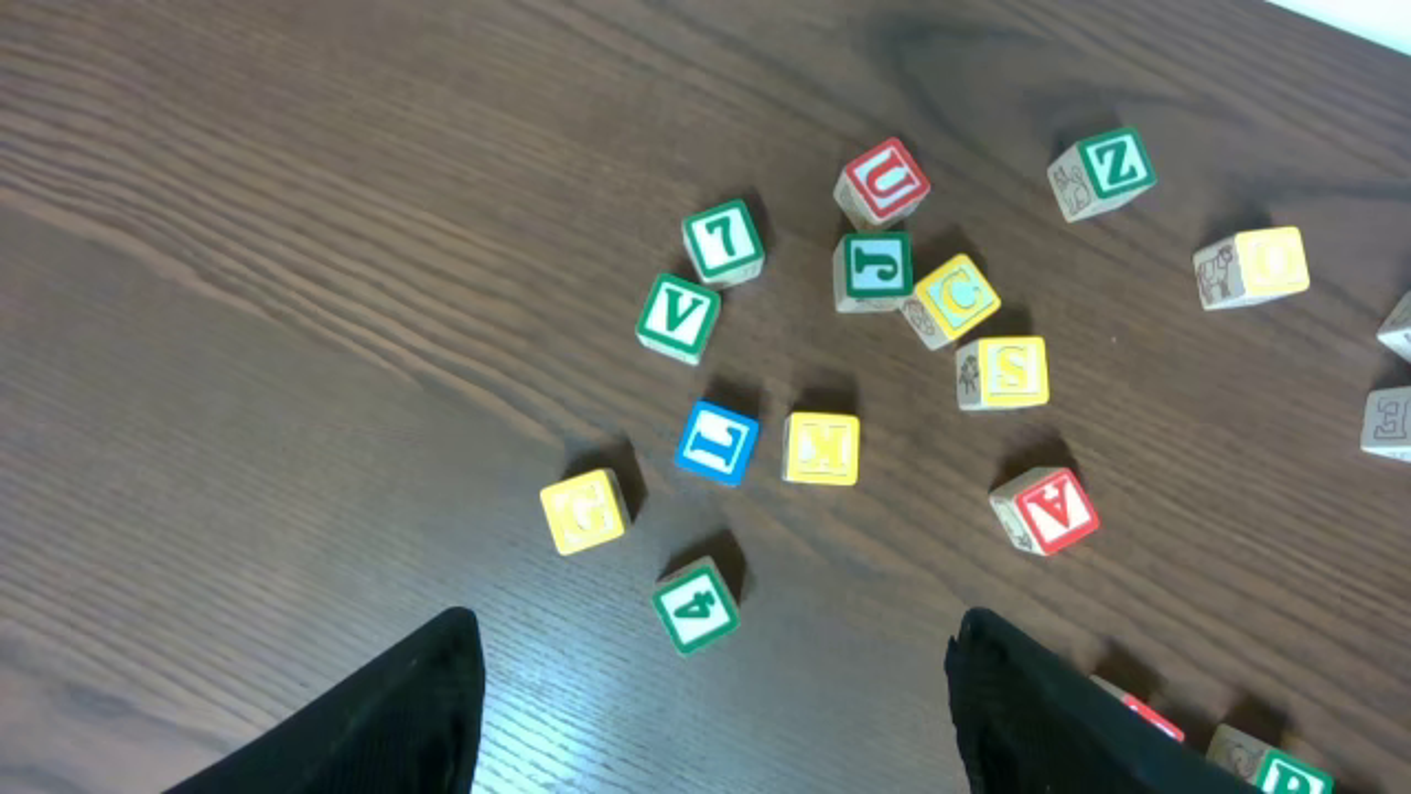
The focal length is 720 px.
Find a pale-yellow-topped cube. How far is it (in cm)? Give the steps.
Location: (585, 508)
Edge pixels: (550, 523), (623, 499)
Span in the image = √((623 − 550)² + (523 − 499)²) = 77 px
Actual span ≈ 3.3 cm
Depth = focal length × actual span ÷ span in the image = 720 × 3.3 ÷ 77 = 30.9 cm
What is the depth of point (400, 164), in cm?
35.6
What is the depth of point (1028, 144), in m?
0.356
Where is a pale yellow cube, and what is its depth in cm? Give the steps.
Location: (1002, 362)
Edge pixels: (1003, 338), (1003, 409)
Span in the image = 409 − 338 = 71 px
Actual span ≈ 3.1 cm
Depth = focal length × actual span ÷ span in the image = 720 × 3.1 ÷ 71 = 31.4 cm
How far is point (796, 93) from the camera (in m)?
0.359
